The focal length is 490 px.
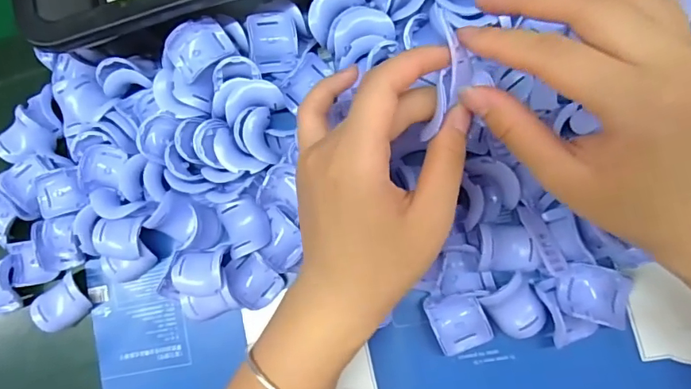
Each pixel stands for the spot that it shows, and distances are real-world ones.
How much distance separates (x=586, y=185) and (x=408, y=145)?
0.08m

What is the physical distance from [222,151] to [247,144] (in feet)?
0.05

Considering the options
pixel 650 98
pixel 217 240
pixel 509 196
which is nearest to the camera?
pixel 650 98

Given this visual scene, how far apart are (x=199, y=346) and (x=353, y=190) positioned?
7.49 inches

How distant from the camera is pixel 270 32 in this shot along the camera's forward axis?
313 millimetres

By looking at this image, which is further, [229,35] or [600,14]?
[229,35]

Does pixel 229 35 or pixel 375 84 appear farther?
pixel 229 35

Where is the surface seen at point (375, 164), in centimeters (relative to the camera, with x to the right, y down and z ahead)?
(1.2, -1.3, 20.5)

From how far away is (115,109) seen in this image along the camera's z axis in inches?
12.29

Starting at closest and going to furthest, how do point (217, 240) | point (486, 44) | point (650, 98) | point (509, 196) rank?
point (650, 98) → point (486, 44) → point (509, 196) → point (217, 240)

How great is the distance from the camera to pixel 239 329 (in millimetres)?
327

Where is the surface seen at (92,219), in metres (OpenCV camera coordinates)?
(-0.169, 0.017, 0.315)

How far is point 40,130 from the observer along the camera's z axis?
1.106 ft

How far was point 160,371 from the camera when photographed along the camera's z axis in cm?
33.0

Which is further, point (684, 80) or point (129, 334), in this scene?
point (129, 334)

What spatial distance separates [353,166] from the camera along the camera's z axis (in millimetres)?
205

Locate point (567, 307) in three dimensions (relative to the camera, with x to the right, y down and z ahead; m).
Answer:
(0.126, 0.064, 0.295)

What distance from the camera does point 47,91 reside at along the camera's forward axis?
1.089ft

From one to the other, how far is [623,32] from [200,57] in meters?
0.22

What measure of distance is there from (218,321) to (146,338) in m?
0.05

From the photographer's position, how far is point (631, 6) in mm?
199

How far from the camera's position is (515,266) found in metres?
0.29

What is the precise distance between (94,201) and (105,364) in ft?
0.38
